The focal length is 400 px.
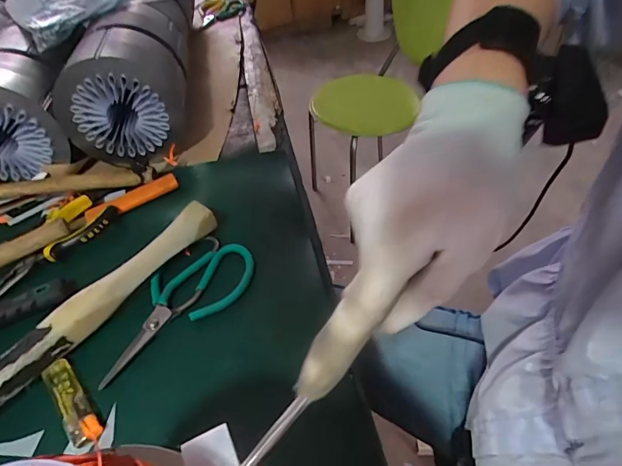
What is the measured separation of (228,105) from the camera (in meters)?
0.72

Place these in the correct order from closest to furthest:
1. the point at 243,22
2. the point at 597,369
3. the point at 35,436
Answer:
the point at 597,369
the point at 35,436
the point at 243,22

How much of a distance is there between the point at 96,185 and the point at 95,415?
0.32 meters

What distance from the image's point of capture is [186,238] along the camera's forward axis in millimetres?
454

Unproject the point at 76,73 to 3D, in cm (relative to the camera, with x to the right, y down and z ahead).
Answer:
(-28.6, -19.5, 50.1)

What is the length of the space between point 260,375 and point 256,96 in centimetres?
53.4

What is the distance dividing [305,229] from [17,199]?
399 millimetres

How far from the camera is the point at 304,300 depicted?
41.5cm

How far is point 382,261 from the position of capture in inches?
6.99

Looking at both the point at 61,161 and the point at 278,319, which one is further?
the point at 61,161

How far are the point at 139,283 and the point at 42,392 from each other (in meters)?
0.12

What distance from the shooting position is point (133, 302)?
427 millimetres

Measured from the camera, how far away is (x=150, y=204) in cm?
53.8

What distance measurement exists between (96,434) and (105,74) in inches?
16.06

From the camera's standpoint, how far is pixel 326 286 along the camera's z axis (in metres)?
0.43

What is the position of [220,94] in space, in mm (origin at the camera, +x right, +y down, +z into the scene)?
(-162, -248, 724)

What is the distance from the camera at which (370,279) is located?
178 mm

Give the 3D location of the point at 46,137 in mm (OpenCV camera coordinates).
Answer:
(-356, -129, 555)

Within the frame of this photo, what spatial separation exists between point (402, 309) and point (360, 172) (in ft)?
6.13

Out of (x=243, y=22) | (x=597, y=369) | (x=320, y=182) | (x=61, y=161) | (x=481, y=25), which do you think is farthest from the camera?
(x=320, y=182)

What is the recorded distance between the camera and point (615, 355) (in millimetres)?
205

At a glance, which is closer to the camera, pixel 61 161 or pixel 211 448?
pixel 211 448
